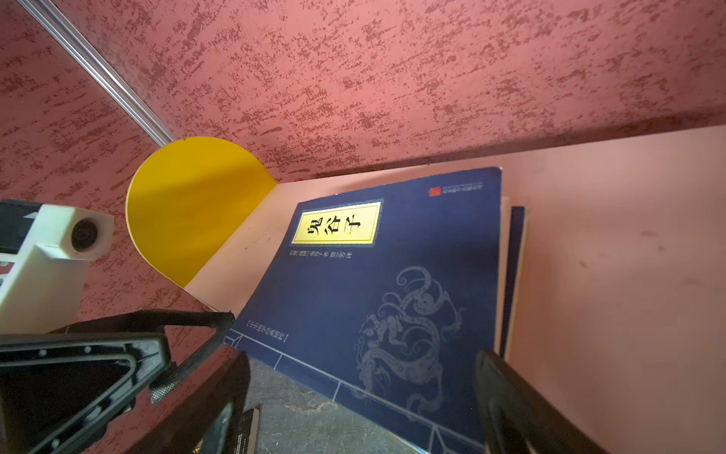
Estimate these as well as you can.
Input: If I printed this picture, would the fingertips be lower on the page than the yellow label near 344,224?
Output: yes
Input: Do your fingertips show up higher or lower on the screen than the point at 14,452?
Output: higher
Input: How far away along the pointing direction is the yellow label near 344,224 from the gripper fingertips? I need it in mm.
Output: 114 millimetres
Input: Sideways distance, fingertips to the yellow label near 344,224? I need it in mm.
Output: left 13 millimetres
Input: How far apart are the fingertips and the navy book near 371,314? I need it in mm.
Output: 48 millimetres
